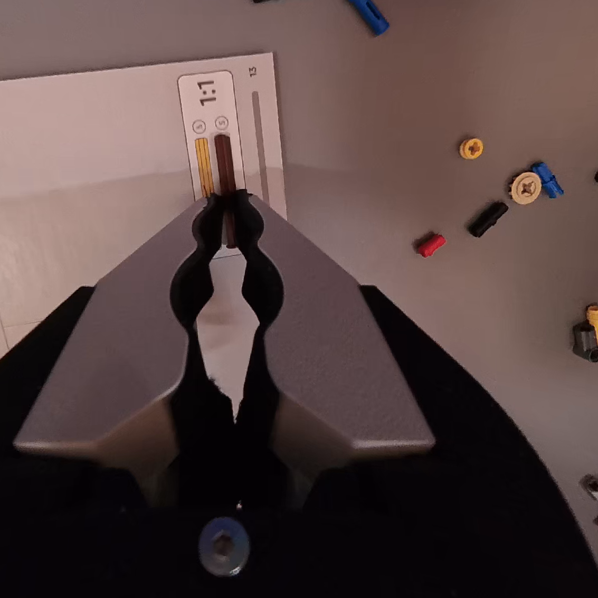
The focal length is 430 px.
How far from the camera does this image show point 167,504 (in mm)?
181

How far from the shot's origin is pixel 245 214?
12.3cm

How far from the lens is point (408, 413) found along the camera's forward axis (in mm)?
76

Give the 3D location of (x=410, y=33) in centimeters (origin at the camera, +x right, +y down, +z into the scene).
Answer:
(3.8, -9.6, 15.1)

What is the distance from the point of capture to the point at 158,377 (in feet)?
0.24

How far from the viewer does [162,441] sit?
69 millimetres

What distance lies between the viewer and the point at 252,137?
5.63 inches

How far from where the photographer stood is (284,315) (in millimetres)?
89

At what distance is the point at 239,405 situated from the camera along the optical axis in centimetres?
17.7

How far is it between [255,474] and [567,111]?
0.633ft

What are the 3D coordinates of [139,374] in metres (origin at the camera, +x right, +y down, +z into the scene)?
(-0.029, 0.013, 0.074)

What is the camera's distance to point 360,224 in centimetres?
17.0

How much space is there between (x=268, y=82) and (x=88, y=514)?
0.437 ft

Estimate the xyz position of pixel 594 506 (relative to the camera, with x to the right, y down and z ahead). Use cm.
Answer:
(14.5, 10.3, 26.2)
